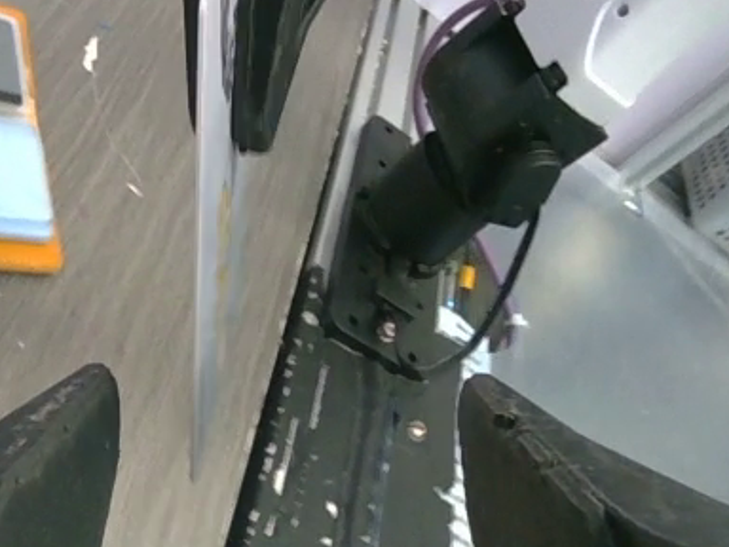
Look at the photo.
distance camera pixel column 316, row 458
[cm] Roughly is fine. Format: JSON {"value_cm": 38}
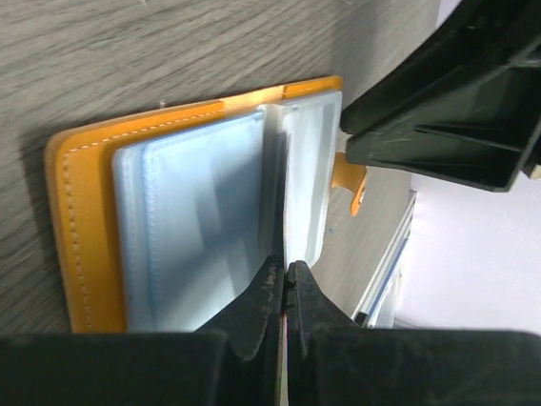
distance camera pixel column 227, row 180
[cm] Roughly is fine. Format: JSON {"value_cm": 13}
